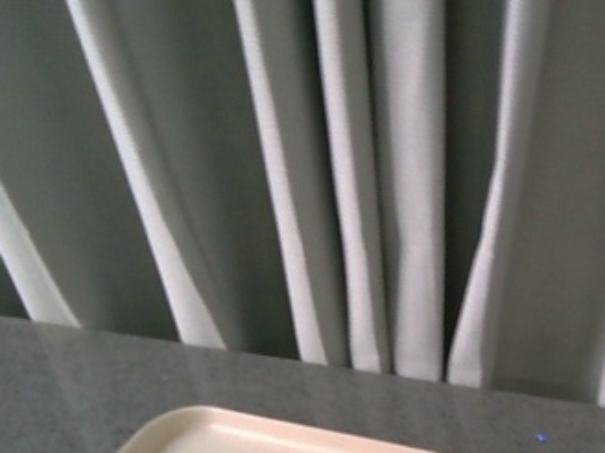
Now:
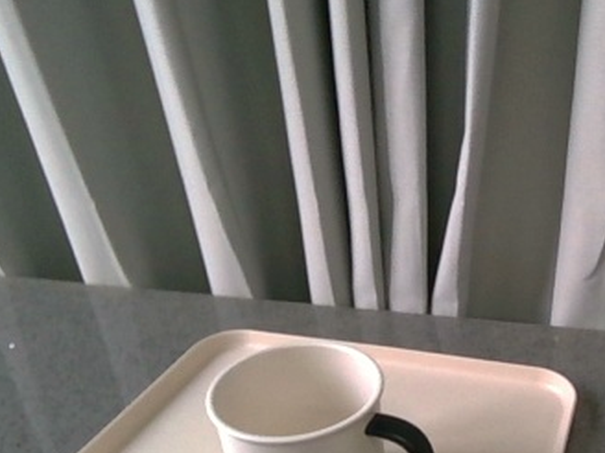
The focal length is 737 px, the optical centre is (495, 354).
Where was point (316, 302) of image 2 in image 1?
[305, 359]
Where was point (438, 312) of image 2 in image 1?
[456, 380]
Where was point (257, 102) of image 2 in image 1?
[226, 111]
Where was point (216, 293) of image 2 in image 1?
[184, 341]
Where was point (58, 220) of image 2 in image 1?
out of view
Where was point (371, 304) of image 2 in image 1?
[372, 366]
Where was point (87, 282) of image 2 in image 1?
[31, 319]
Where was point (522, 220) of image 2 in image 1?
[568, 273]
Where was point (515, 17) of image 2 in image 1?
[571, 10]
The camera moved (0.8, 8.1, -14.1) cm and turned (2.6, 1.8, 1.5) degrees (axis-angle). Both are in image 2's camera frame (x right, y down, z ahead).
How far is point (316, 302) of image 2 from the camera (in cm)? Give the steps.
Same point in image 1: (305, 359)
Lens distortion: small
With the camera's turn undone = (305, 359) rotated by (-2.6, -1.8, -1.5) degrees = (280, 398)
Disparity in y = 398 − 302 = 96 px
Pixels from centre = 398 − 354 = 44 px
Depth = (focal length × move down − pixels from centre × move ahead) ÷ disparity = (737 × 8.1 − 44 × (-14.1)) ÷ 96 = (5969.7 − (-620.4)) ÷ 96 = 6590.1 ÷ 96 = 68.6 cm
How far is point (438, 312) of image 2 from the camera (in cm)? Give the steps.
Same point in image 1: (456, 380)
Lens distortion: small
With the camera's turn undone = (456, 380) rotated by (-2.6, -1.8, -1.5) degrees = (434, 415)
Disparity in y = 415 − 312 = 103 px
Pixels from centre = 415 − 354 = 61 px
Depth = (focal length × move down − pixels from centre × move ahead) ÷ disparity = (737 × 8.1 − 61 × (-14.1)) ÷ 103 = (5969.7 − (-860.1)) ÷ 103 = 6829.8 ÷ 103 = 66.3 cm
